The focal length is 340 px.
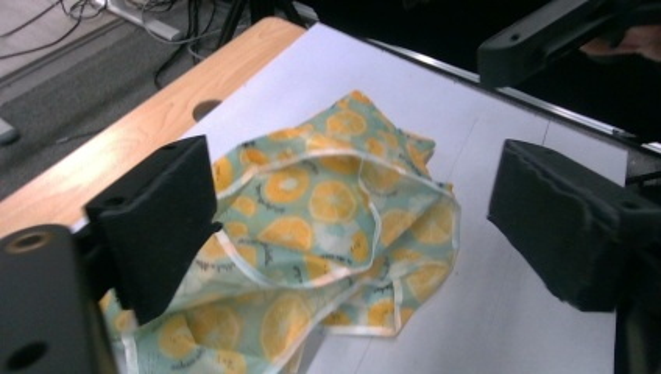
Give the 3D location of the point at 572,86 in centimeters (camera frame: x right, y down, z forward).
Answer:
(94.4, -39.2, 130.6)

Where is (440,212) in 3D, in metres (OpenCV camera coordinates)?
(0.116, 0.027, 0.356)

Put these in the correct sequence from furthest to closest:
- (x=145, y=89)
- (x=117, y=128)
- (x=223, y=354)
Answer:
(x=145, y=89), (x=117, y=128), (x=223, y=354)

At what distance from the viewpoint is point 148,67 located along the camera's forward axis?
1.399 metres

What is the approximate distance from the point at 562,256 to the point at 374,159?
258 millimetres

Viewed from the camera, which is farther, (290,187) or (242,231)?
(290,187)

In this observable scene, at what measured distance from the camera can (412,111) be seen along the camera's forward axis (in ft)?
1.536

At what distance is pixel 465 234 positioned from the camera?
0.364 metres

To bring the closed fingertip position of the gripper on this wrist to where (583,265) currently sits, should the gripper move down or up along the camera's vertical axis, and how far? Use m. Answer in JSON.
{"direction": "down", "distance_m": 0.021}

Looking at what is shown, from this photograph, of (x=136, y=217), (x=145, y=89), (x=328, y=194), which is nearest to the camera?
(x=136, y=217)

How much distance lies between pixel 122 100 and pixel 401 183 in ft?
4.318

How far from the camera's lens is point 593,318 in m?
0.324

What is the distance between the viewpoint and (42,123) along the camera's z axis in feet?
3.865

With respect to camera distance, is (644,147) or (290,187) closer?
(290,187)

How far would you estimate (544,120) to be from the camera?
48.1 cm

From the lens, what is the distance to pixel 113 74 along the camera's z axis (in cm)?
135.8

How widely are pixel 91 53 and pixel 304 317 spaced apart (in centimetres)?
165.9

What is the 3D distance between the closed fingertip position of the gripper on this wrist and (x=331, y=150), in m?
0.223

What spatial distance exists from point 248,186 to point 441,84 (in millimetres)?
334

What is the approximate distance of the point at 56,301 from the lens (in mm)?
49

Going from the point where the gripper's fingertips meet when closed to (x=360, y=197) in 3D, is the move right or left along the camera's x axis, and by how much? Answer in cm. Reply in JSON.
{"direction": "right", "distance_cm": 2.5}

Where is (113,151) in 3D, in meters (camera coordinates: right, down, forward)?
(-0.264, -0.043, 0.408)

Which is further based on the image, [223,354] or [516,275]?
[516,275]

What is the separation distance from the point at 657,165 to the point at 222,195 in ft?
5.913

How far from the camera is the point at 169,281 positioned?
80mm

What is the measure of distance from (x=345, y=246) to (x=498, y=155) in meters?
0.268

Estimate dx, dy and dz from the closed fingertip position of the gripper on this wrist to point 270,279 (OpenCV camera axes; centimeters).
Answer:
(-4.9, 7.3, 14.1)
